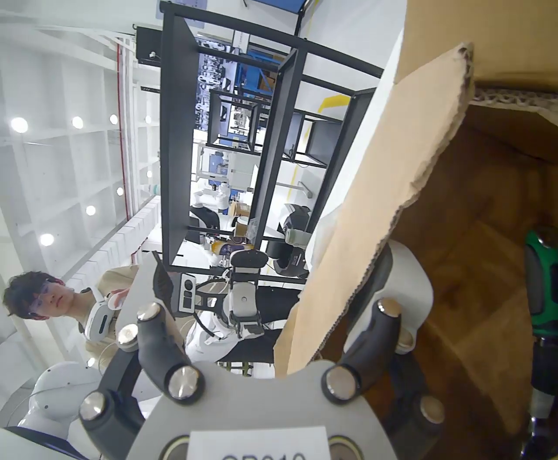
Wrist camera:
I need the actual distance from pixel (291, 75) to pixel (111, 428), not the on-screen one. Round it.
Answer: 28 inches
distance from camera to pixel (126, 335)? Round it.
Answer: 3 inches
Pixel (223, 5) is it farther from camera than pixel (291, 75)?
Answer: yes
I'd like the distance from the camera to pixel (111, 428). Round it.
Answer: 2 inches
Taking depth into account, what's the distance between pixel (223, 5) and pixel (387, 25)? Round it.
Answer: 97 inches
